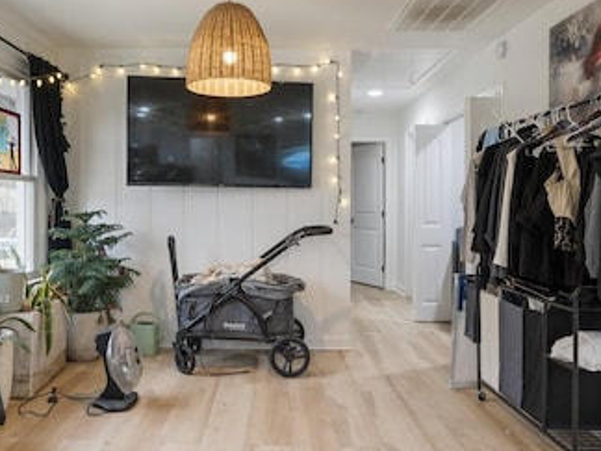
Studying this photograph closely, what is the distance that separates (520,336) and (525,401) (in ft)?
1.07

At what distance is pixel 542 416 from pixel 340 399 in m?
1.20

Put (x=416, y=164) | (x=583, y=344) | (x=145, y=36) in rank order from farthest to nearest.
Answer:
(x=416, y=164) → (x=145, y=36) → (x=583, y=344)

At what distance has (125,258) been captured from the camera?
422cm

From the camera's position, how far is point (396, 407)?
3.31 meters

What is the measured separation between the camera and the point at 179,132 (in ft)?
13.7

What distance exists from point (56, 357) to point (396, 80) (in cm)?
460

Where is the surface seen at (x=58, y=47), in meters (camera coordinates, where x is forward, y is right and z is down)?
(4.21, -2.09, -1.53)

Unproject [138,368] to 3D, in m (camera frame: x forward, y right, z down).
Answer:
(3.18, -1.03, 0.89)

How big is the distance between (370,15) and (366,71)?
77.1 inches

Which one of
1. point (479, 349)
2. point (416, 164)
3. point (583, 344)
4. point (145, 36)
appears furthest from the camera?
point (416, 164)

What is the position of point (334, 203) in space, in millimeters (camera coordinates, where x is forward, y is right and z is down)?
(4473, 276, -196)

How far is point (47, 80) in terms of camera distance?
385 centimetres

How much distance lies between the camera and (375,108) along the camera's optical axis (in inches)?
298

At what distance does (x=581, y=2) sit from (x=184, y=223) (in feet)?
10.5

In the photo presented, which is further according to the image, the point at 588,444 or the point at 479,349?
the point at 479,349

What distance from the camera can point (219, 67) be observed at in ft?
8.17

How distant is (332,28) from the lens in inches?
153

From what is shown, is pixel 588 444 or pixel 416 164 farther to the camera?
pixel 416 164

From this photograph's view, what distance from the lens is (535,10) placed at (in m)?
3.62

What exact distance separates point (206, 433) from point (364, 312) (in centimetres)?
349

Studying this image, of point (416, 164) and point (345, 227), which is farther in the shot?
point (416, 164)

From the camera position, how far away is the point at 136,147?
4.14 meters
